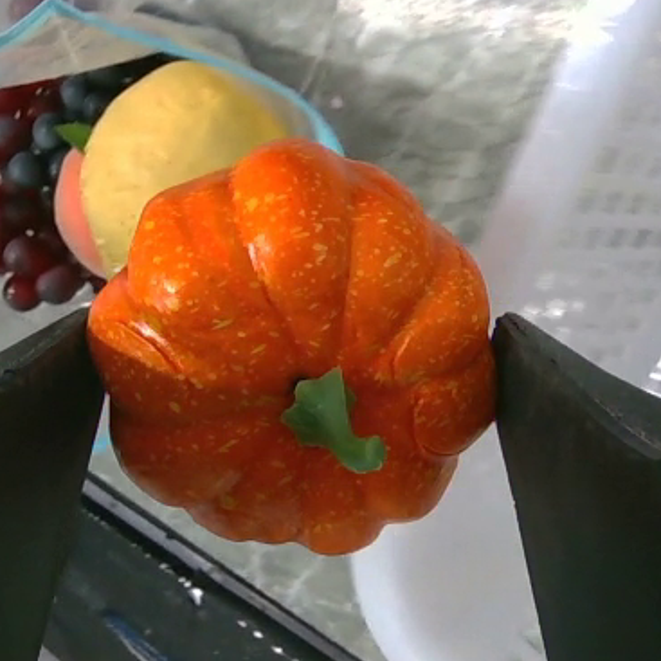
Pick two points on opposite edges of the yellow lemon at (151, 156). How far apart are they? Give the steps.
Real size ~ 7.2 cm
Endpoints: (83, 209), (247, 83)
Apparent size = sqrt((247 - 83)**2 + (209 - 83)**2) = 207 px
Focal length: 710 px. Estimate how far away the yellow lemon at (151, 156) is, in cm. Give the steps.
Distance from the camera = focal length * real size / apparent size = 710 * 7.2 / 207 = 24.7 cm
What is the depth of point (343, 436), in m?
0.121
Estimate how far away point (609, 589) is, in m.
0.086
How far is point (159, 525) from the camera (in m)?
0.411
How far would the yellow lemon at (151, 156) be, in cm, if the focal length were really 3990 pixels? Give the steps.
Distance from the camera = focal length * real size / apparent size = 3990 * 7.2 / 207 = 138.8 cm
